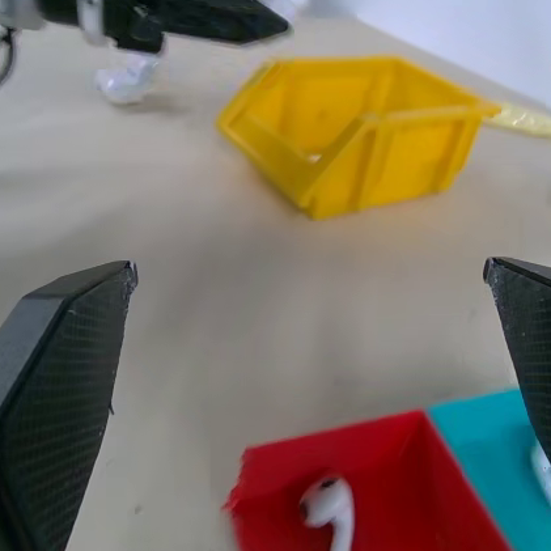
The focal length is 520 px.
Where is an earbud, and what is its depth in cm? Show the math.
Position in the image: (326, 507)
Edges: (304, 514), (354, 514)
Span in pixels = 354 - 304 = 50 px
True span ~ 1.8 cm
Distance = focal length * true span / span in pixels = 520 * 1.8 / 50 = 18.7 cm
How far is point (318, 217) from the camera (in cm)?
36.5
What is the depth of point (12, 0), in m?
0.282
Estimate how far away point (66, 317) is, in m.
0.071
